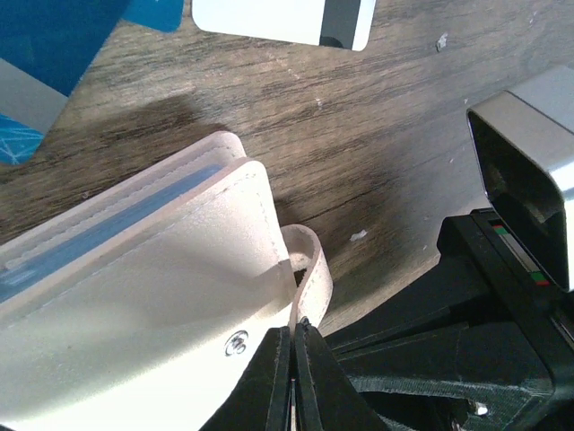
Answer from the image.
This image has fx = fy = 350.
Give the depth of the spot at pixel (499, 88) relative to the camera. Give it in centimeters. 16.1
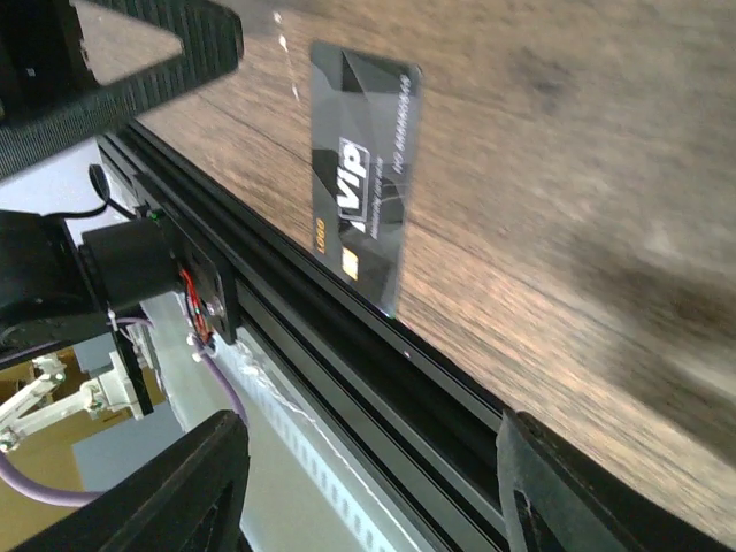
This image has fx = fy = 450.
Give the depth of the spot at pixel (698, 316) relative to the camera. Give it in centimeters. 8.4
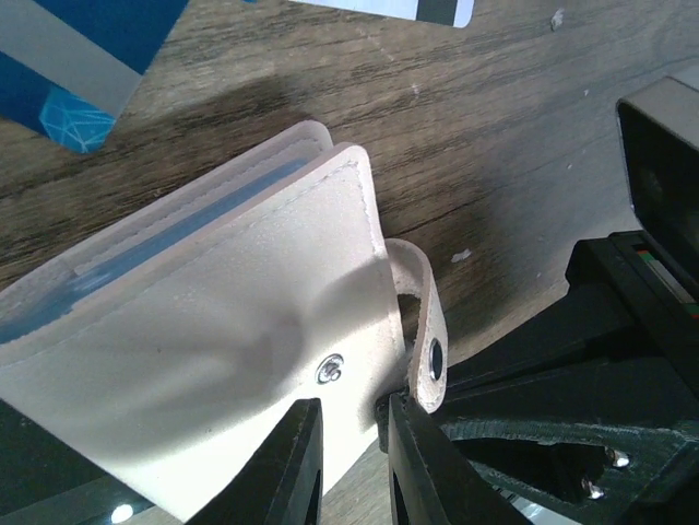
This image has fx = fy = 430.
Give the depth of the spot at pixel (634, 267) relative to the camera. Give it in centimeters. 13.2
